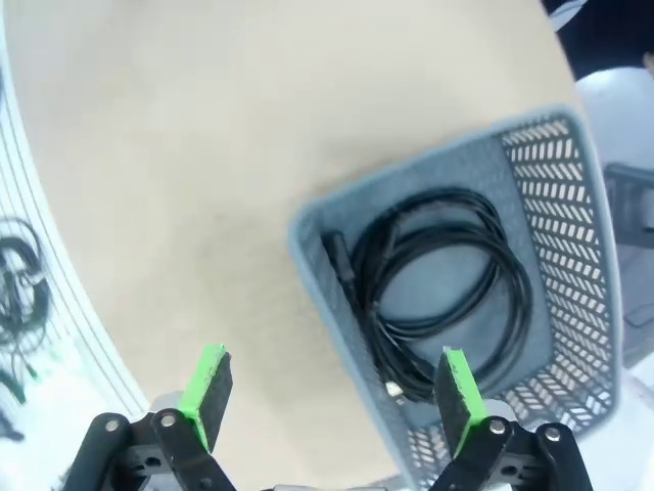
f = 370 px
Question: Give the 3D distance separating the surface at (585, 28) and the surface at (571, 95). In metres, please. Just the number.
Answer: 0.429

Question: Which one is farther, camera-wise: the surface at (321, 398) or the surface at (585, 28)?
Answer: surface at (585, 28)

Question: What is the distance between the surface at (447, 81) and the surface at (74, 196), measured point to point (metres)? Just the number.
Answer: 0.403

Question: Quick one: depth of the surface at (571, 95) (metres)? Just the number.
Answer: 0.315

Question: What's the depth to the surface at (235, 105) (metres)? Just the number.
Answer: 0.320

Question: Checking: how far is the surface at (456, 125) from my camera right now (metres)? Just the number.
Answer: 0.326

